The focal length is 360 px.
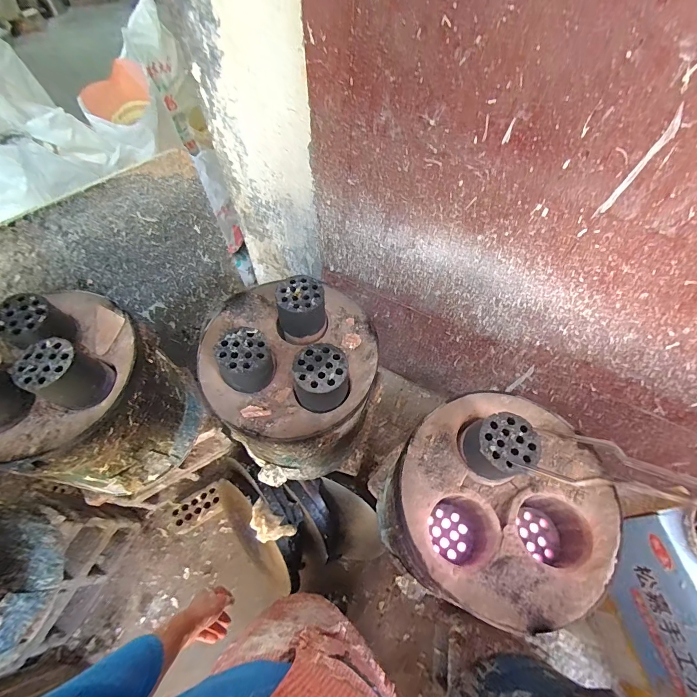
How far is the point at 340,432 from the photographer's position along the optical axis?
723 mm

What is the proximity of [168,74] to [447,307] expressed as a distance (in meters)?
2.124

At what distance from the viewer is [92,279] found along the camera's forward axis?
1001mm

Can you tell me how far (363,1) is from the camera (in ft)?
1.851

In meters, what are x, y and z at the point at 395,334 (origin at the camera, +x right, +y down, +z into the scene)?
(0.175, -0.050, 1.330)

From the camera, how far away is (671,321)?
2.452 feet

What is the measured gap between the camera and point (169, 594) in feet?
4.027

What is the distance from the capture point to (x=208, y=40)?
2.439 feet

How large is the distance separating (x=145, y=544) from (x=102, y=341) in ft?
2.937

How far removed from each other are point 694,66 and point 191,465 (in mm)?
1429

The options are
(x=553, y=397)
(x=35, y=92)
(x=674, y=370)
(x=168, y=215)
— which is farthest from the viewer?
(x=35, y=92)

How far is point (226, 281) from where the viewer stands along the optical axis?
1314 millimetres

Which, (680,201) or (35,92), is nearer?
(680,201)

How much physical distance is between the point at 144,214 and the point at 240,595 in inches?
49.16

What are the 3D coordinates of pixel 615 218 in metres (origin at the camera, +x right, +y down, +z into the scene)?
(0.475, -0.232, 0.637)

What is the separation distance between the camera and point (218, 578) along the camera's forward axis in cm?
123.2

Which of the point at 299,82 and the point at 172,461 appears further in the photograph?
the point at 172,461

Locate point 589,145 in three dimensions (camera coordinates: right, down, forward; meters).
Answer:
(0.383, -0.323, 0.570)

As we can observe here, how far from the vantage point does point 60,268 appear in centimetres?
92.9

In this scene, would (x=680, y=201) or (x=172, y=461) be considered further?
(x=172, y=461)

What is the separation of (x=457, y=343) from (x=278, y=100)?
83.3 centimetres

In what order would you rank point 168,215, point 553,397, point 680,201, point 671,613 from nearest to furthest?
point 680,201, point 671,613, point 168,215, point 553,397

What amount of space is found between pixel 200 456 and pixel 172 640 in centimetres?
74.4
